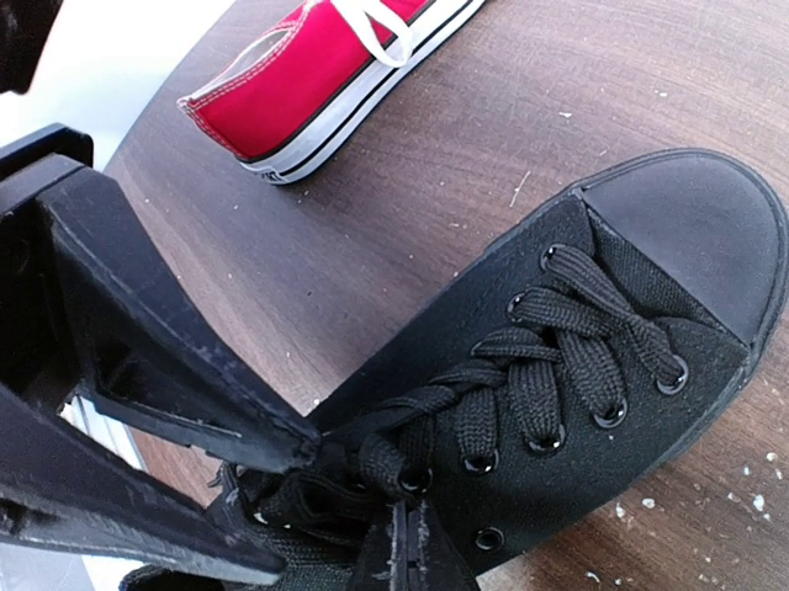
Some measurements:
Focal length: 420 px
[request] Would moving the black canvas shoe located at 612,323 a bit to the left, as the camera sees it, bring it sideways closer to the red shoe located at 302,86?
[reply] yes
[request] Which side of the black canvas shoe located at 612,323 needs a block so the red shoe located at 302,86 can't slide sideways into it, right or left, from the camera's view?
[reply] left
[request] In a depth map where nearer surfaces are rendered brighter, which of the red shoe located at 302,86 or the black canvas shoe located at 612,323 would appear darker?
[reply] the red shoe
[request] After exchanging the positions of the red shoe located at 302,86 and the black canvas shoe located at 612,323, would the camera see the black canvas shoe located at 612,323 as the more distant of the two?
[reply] yes
